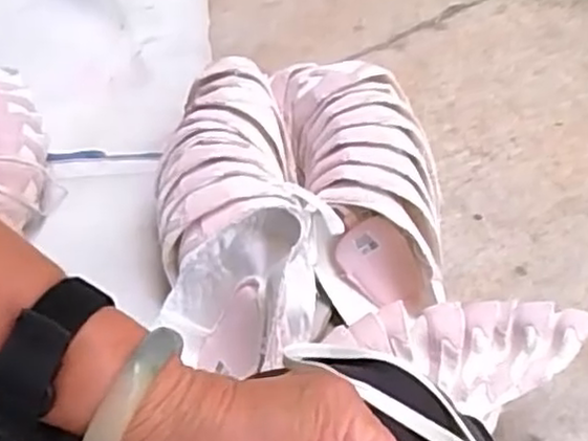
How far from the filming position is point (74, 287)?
291 millimetres

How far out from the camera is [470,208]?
0.969 metres

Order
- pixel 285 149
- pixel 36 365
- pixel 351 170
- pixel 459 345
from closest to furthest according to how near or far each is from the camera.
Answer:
pixel 36 365
pixel 459 345
pixel 351 170
pixel 285 149

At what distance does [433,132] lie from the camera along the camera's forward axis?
105.5 cm

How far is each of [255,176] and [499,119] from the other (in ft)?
1.468

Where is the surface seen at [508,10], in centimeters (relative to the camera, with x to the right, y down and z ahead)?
(36.8, -35.9, 123.4)

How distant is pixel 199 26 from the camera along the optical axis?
1.185 meters

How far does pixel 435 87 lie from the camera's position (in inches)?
44.00

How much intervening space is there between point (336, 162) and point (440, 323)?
24.2cm

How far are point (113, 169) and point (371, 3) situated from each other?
1.779ft

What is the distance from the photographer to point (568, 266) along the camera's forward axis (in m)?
0.915

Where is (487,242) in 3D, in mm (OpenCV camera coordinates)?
(254, 29, 935)

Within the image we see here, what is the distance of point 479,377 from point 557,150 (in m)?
0.495

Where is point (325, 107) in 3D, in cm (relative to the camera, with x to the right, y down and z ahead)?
(3.9, -14.1, 89.7)

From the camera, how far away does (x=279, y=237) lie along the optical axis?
2.061 feet

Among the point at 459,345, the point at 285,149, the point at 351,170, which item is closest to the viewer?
the point at 459,345

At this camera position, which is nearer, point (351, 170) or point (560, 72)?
point (351, 170)

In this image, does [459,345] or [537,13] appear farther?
[537,13]

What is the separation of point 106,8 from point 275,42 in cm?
30.5

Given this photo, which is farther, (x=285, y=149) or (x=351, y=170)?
(x=285, y=149)

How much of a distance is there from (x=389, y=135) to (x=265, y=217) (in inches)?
11.67

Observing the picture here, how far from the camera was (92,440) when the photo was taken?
26.8cm

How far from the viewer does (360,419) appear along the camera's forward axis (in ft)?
0.937
